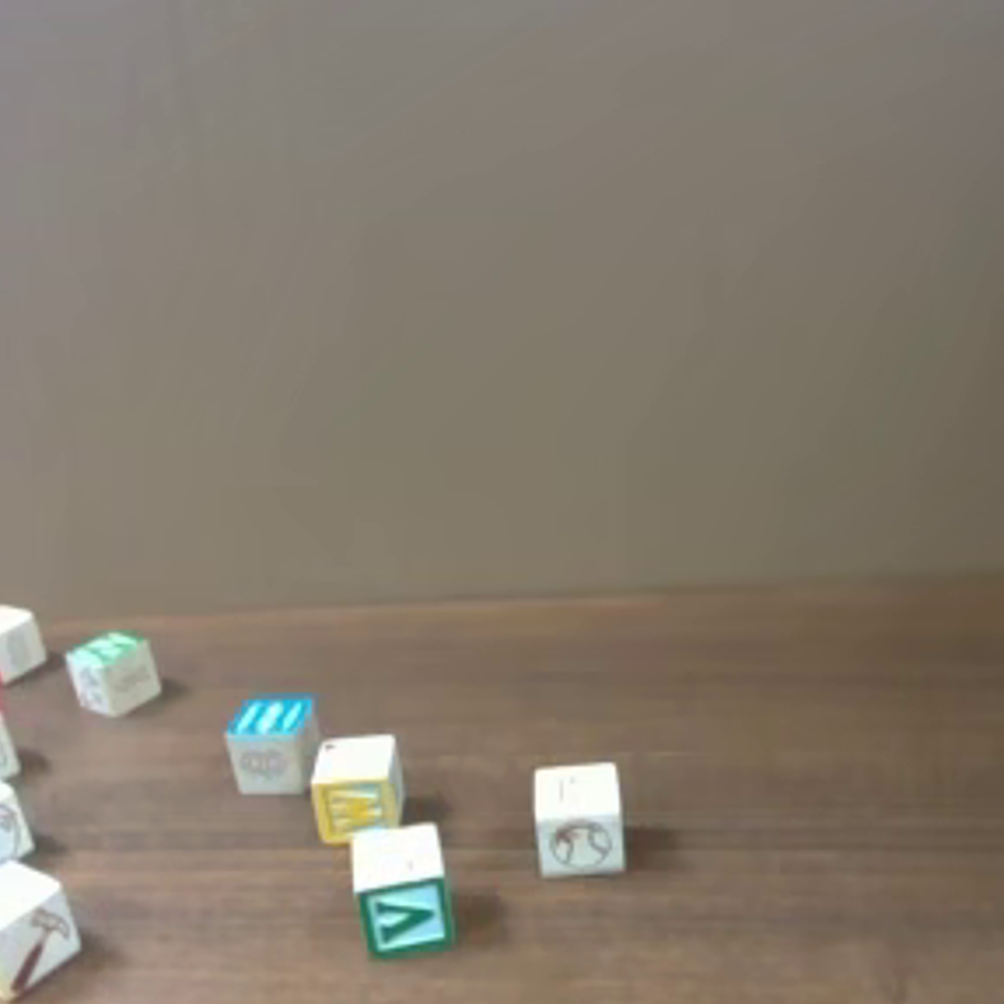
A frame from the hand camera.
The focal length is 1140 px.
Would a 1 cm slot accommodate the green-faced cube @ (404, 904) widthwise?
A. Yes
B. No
B. No
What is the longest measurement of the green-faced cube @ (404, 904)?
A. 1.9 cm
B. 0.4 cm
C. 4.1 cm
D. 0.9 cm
C. 4.1 cm
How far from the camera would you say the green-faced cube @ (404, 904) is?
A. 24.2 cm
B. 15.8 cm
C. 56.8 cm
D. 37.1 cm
D. 37.1 cm
